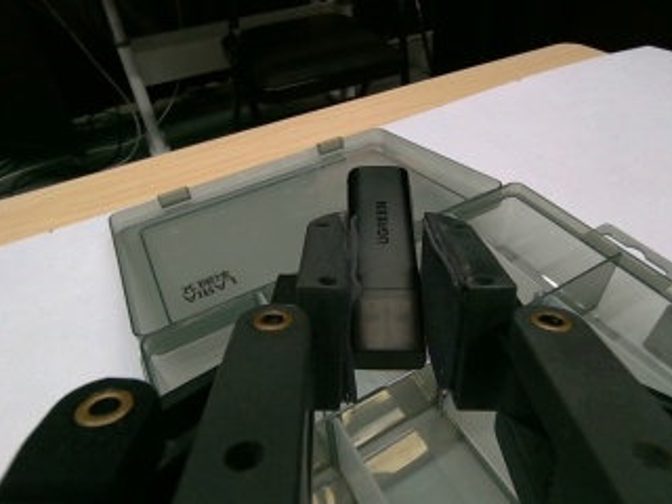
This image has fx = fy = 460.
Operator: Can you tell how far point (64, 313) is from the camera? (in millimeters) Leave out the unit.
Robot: 244
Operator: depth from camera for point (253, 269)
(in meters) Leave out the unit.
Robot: 0.252
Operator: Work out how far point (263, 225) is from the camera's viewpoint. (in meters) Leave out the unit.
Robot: 0.280
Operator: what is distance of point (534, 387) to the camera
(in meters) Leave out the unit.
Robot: 0.062
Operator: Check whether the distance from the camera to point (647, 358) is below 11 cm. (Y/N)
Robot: N
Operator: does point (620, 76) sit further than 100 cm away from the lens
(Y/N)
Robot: N
